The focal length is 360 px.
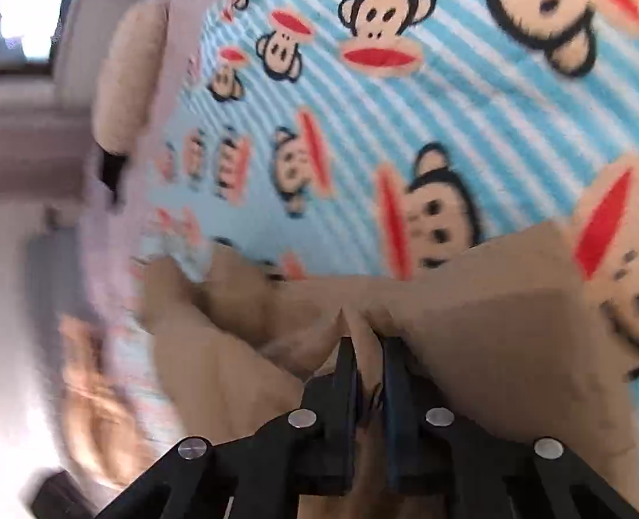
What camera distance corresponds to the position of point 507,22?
113mm

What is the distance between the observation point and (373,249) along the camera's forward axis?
205mm

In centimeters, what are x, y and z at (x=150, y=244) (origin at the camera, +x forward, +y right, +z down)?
(57.3, -29.7, -2.6)

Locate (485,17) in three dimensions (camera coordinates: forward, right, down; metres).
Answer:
(0.120, 0.071, -0.111)

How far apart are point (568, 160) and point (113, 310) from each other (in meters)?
1.382

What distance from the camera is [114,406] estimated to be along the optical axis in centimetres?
98.9

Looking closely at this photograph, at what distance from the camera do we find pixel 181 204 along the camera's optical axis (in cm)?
44.8

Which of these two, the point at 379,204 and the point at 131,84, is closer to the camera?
the point at 379,204

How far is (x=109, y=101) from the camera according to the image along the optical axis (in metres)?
0.583

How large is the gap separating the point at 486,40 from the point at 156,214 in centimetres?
53.5

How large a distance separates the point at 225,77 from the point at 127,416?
1.088m

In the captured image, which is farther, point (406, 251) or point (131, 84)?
point (131, 84)

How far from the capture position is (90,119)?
5.293ft

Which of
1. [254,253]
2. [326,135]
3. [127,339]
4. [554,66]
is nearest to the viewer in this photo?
[554,66]

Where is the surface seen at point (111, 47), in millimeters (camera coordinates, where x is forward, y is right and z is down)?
(537, -442, -423)

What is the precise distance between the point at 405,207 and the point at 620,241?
0.361ft

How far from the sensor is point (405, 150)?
6.96 inches

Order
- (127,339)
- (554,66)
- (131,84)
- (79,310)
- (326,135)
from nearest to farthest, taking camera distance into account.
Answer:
(554,66), (326,135), (131,84), (127,339), (79,310)

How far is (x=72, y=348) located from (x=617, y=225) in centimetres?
152.9

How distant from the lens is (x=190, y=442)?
0.070m

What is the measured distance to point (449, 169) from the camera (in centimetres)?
15.7

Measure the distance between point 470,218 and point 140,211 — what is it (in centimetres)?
60.8

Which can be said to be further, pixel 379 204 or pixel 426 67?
pixel 379 204
